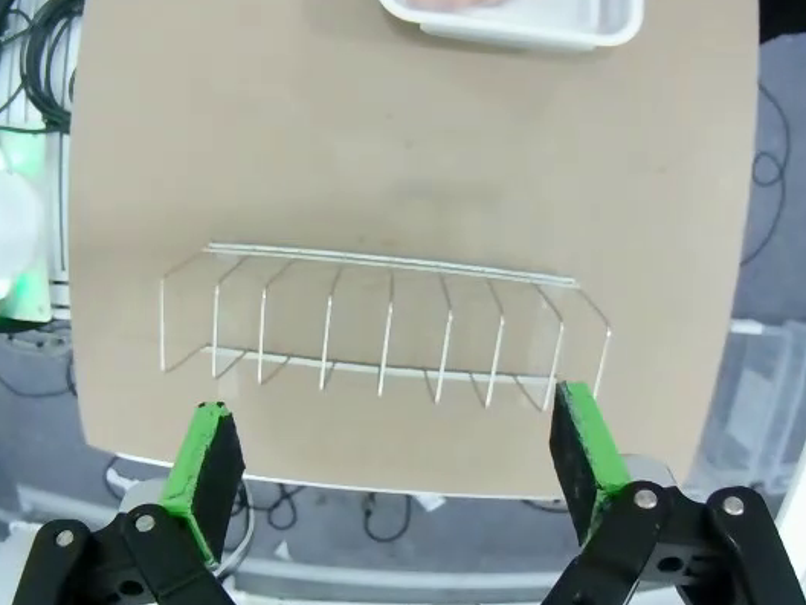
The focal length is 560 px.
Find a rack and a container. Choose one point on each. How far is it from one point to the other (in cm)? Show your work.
Rack: pixel (440, 326), depth ≈ 44.8 cm
Container: pixel (585, 2), depth ≈ 39.4 cm
Gap in the image plane ≈ 28.6 cm
Depth gap = 44.8 - 39.4 = 5.4 cm
Straight-line distance = √(gap in the image plane² + depth gap²) = √(28.6² + 5.4²) = 29.1 cm
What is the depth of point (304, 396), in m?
0.459
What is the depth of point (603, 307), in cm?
44.8
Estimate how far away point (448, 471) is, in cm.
47.7
